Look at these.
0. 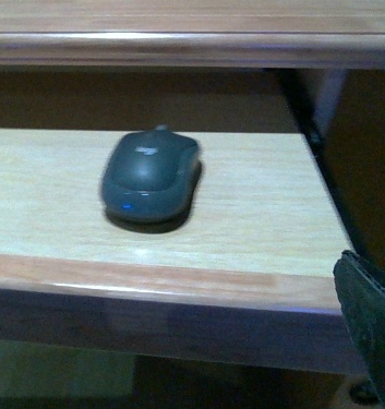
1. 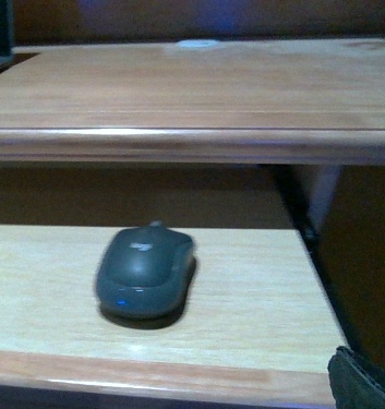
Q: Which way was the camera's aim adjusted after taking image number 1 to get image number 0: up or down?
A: down
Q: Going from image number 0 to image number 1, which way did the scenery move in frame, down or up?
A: down
